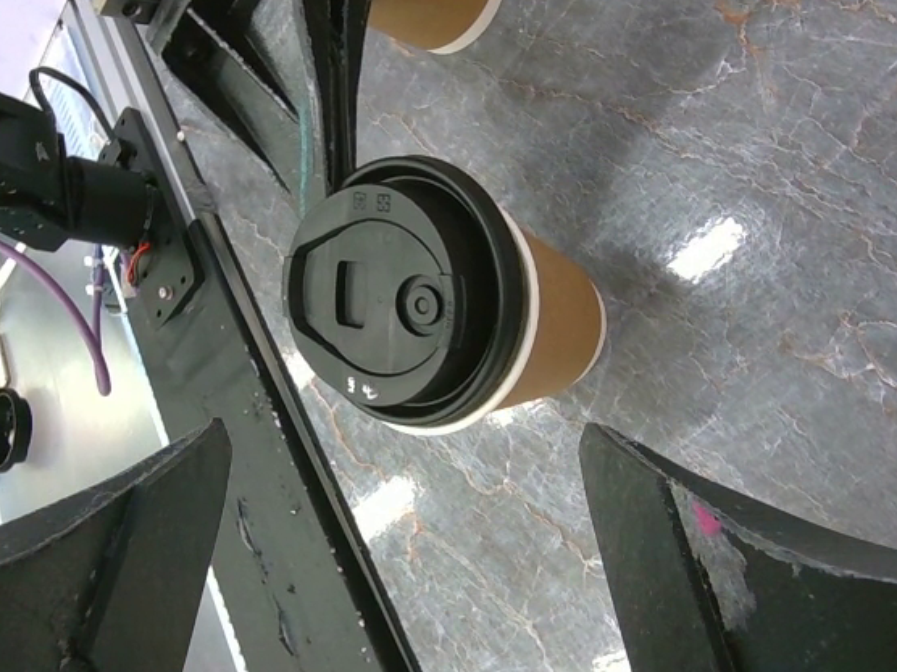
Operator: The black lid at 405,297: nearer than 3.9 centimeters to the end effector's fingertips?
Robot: no
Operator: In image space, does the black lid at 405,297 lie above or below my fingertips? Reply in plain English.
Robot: In the photo, the black lid at 405,297 is above the fingertips.
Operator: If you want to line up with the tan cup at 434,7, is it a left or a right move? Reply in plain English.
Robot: Relative to my fingers, the tan cup at 434,7 is on my right.
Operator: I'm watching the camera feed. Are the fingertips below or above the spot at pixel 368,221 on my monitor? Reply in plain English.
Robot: In the photo, the fingertips are below the spot at pixel 368,221.
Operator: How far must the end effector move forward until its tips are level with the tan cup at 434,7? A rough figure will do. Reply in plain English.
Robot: For the fingertips to be even with the tan cup at 434,7, the arm must advance 23 centimeters.
